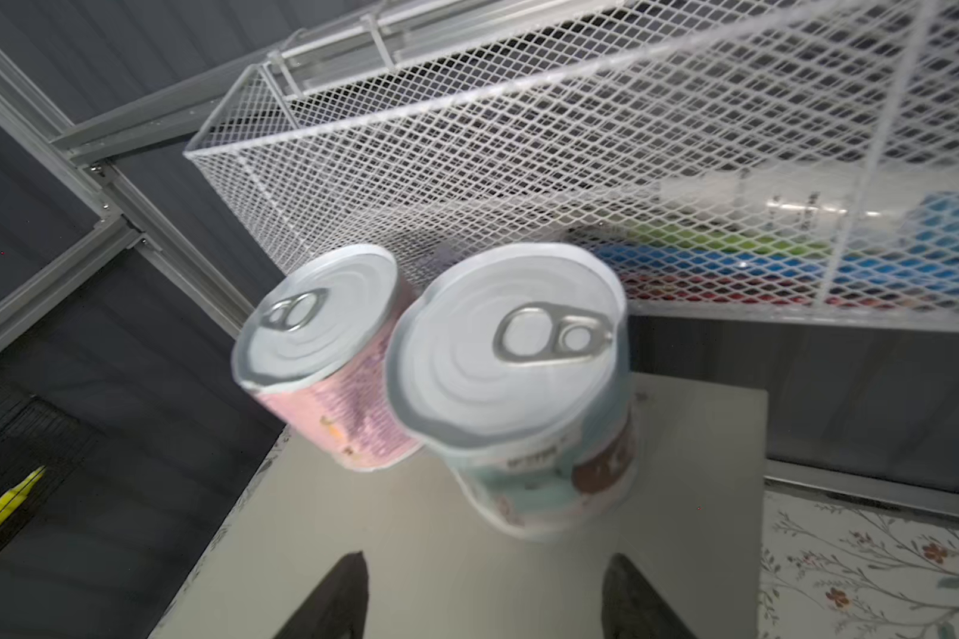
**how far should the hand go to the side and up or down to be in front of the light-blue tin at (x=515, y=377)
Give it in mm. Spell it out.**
ten millimetres right and thirty-one millimetres up

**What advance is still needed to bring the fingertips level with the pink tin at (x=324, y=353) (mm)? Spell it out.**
seventy millimetres

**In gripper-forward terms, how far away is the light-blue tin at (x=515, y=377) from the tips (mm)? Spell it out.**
thirty-four millimetres

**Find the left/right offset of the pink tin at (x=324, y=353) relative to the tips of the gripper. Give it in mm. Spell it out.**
fifty-seven millimetres left

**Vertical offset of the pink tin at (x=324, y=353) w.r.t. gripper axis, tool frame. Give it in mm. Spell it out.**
twenty millimetres up

